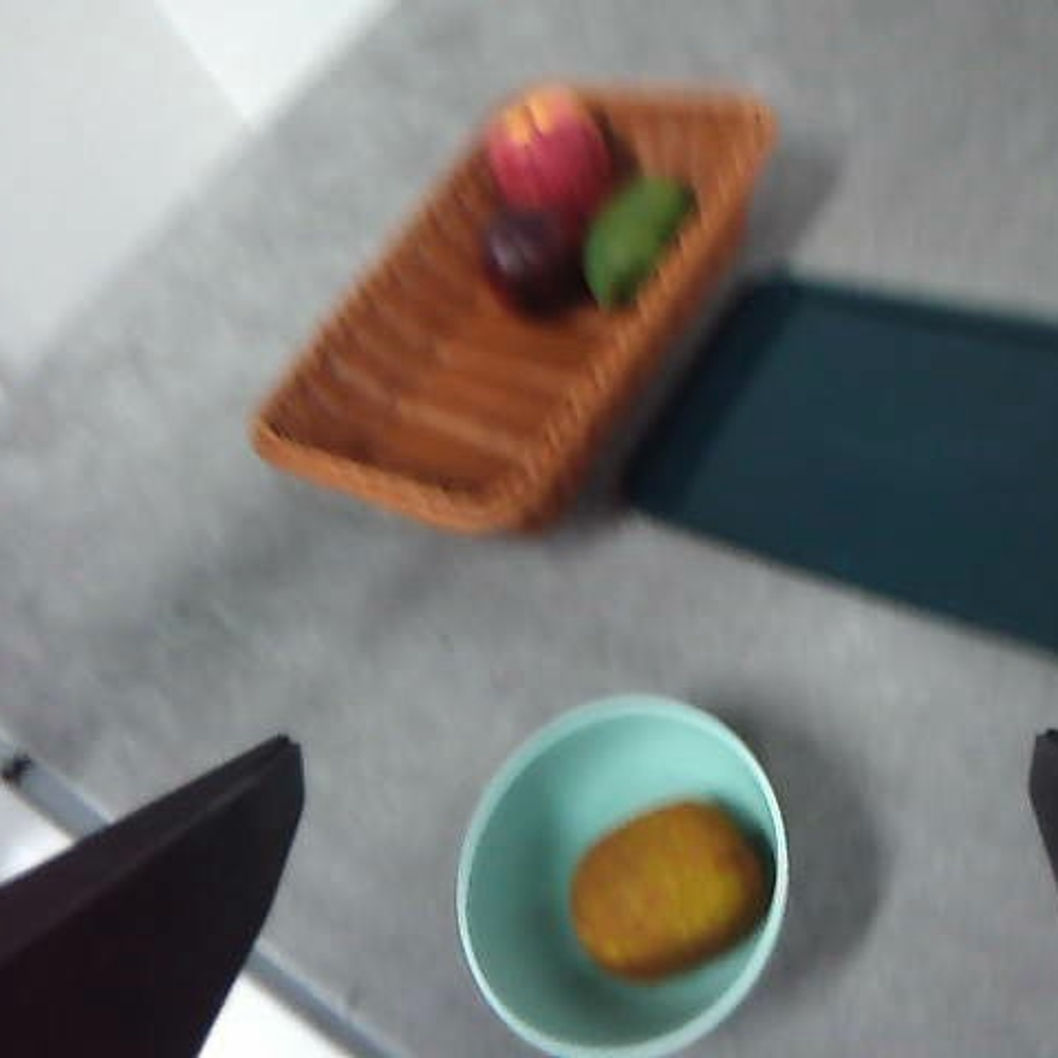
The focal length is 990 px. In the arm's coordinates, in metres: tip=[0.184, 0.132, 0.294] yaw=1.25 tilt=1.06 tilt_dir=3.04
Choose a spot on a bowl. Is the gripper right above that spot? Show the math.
Bowl: at (521, 924)
Going straight down, the gripper lands: below the image
Gap right in the image ≈ -0.149 m
Gap up in the image ≈ 0.054 m
Image right, in the arm's axes = (cos(yaw), sin(yaw)) = (cos(1.25), sin(1.25)) = (0.315, 0.949)
Image up, in the arm's axes = (-sin(yaw), cos(yaw)) = (-0.949, 0.315)
Move = gap right × image right + gap up × image up = -0.149 × (0.315, 0.949) + 0.054 × (-0.949, 0.315) = (-0.098, -0.124) m
New position = tip + move = (0.184, 0.132) + (-0.098, -0.124) = (0.086, 0.008) m
Distance to move = √((-0.098)² + (-0.124)²) = 0.158 m
Lined up (within 0.02 m)? 0.158 ≥ 0.02, so no
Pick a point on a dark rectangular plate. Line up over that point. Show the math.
Dark rectangular plate: at (977, 463)
Going straight down, the gripper lands: below the image
Gap right in the image ≈ 0.049 m
Gap up in the image ≈ 0.236 m
Image right, in the arm's axes = (cos(yaw), sin(yaw)) = (cos(1.25), sin(1.25)) = (0.315, 0.949)
Image up, in the arm's axes = (-sin(yaw), cos(yaw)) = (-0.949, 0.315)
Move = gap right × image right + gap up × image up = 0.049 × (0.315, 0.949) + 0.236 × (-0.949, 0.315) = (-0.209, 0.121) m
New position = tip + move = (0.184, 0.132) + (-0.209, 0.121) = (-0.025, 0.253) m
Distance to move = √((-0.209)² + 0.121²) = 0.241 m
Already lined up (within 0.02 m)? 0.241 ≥ 0.02, so no
